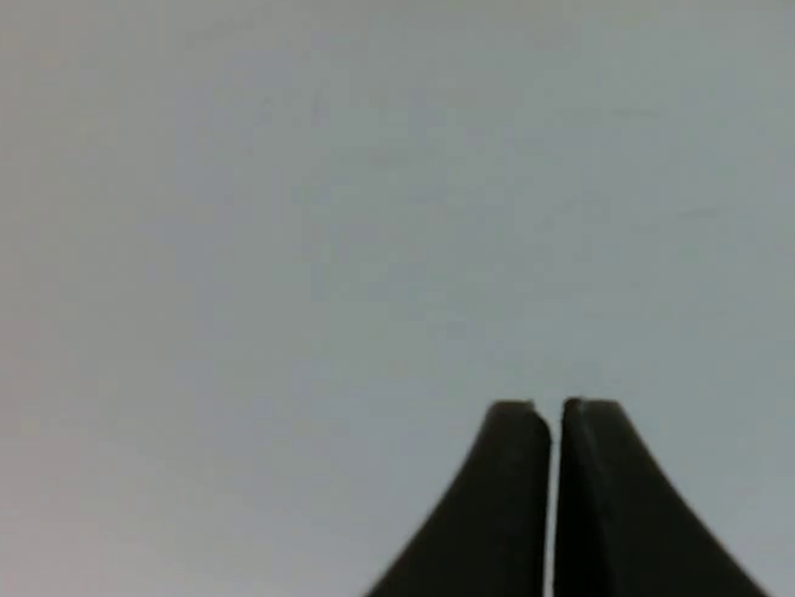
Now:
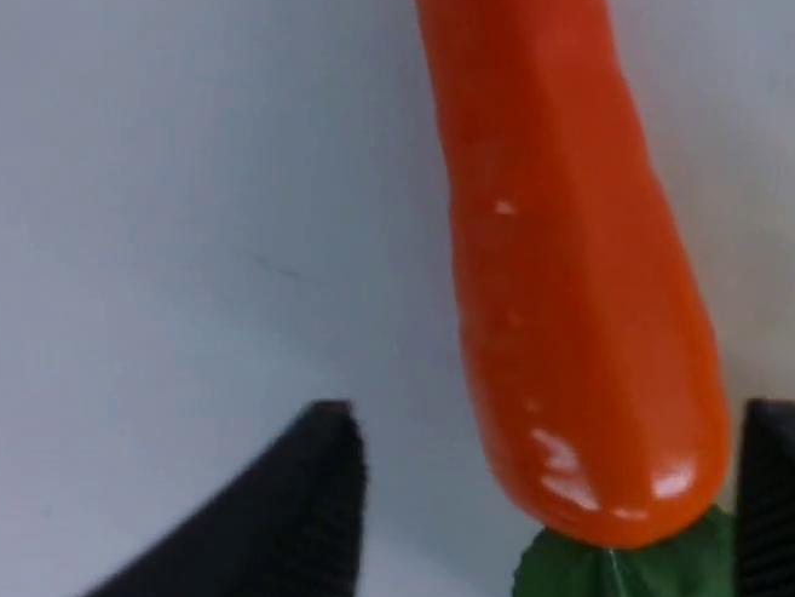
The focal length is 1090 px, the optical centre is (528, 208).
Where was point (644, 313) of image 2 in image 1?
out of view
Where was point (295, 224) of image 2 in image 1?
out of view
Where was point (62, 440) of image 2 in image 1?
out of view
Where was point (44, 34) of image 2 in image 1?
out of view
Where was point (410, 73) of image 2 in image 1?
out of view
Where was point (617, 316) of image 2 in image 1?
out of view
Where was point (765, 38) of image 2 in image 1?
out of view
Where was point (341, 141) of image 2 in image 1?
out of view
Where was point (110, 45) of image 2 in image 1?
out of view
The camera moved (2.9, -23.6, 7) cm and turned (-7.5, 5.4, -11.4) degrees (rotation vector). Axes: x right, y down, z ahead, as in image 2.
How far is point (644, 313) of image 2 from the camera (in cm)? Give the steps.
Same point in image 1: out of view, so can't triangulate
Depth: about 16.9 cm
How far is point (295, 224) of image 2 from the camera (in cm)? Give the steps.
Same point in image 1: out of view, so can't triangulate
Depth: about 20.4 cm
